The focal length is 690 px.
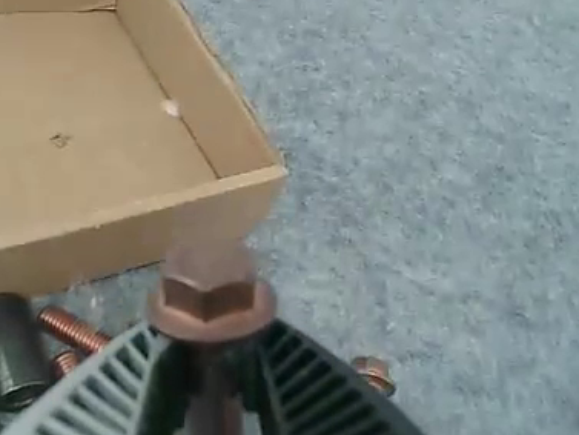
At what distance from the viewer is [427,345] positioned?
0.945 feet

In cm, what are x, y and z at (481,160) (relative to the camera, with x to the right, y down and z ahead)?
(10.3, -3.0, 37.9)

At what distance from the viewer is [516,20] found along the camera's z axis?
488mm

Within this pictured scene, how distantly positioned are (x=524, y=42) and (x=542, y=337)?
0.238 metres

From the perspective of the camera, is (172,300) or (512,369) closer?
(172,300)

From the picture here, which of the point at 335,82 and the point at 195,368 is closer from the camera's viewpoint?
the point at 195,368

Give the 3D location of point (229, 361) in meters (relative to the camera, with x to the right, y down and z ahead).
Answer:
(-0.010, 0.023, 0.112)

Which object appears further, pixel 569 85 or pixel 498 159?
pixel 569 85

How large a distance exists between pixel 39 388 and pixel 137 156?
11.5cm

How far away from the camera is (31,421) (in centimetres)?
9.8

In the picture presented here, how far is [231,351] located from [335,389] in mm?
18

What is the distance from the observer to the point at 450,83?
414 mm

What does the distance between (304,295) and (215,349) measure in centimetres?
17.6

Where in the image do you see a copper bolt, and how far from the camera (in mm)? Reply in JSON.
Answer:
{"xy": [215, 303], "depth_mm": 103}

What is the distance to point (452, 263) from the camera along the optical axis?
0.323m

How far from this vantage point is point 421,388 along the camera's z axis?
0.897ft

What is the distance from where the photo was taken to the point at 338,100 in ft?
1.215

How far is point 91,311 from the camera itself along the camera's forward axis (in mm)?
244
